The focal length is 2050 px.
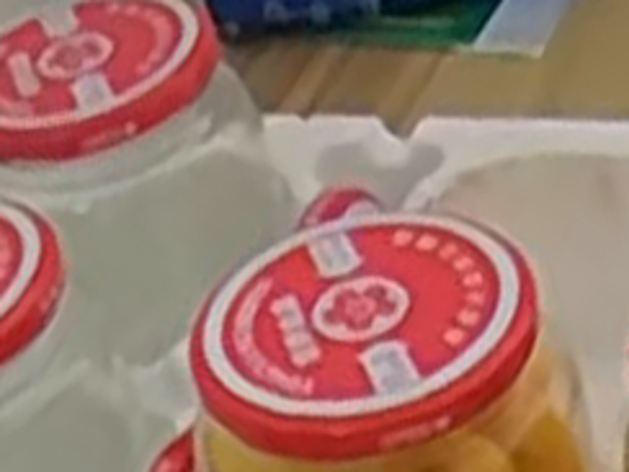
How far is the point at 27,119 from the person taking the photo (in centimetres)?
52.0

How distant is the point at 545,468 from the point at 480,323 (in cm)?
4.1

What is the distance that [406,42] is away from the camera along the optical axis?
30.01 inches

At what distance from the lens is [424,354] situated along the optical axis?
1.334 ft

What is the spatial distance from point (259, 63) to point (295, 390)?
38.8 centimetres

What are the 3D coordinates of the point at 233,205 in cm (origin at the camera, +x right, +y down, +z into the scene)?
(-2.2, -0.8, 55.9)

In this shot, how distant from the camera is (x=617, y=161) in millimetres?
551

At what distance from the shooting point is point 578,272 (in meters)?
0.567

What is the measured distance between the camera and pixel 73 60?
0.534 meters

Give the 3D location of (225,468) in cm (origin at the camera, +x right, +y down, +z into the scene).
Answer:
(-1.8, 4.8, 43.0)

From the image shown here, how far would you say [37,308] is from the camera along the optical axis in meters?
0.460

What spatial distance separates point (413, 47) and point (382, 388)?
1.212 ft

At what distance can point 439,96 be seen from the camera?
0.759 m

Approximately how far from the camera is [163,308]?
1.749 ft

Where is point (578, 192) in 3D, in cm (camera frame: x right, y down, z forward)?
(7.2, -1.2, 55.8)
